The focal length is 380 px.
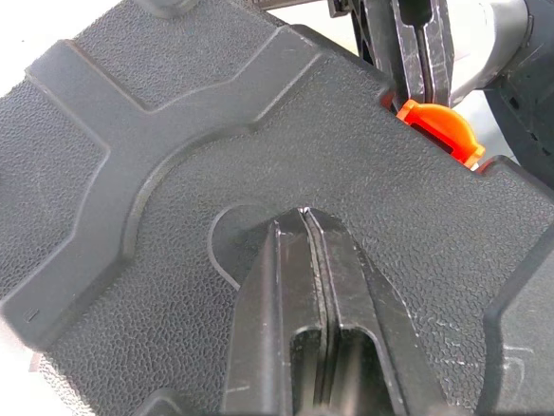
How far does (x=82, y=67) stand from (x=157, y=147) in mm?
38

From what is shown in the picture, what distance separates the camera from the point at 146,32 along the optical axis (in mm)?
119

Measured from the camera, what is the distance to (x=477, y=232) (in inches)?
3.95

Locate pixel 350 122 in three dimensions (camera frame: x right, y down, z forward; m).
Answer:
(0.022, -0.025, 0.111)

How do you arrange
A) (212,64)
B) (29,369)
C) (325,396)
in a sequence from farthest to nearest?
1. (212,64)
2. (29,369)
3. (325,396)

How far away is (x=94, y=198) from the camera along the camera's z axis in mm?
103

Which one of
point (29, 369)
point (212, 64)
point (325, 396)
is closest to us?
point (325, 396)

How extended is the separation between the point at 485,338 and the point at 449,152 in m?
0.053

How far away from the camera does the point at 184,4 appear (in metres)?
0.119

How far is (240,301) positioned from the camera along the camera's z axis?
7.5 centimetres

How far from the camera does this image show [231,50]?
116 mm

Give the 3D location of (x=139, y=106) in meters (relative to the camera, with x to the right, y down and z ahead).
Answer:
(-0.041, -0.030, 0.111)

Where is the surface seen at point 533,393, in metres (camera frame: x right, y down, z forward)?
(0.059, 0.043, 0.087)

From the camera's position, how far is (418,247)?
0.098m

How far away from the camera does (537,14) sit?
24.7 cm

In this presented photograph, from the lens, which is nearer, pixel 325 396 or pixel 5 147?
pixel 325 396

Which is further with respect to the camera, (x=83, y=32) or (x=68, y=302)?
(x=83, y=32)

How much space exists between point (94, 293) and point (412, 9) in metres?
0.129

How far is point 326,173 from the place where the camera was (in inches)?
4.22

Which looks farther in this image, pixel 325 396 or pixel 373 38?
pixel 373 38

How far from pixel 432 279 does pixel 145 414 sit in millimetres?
76

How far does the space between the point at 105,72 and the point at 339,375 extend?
107mm

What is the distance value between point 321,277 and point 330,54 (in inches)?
2.78
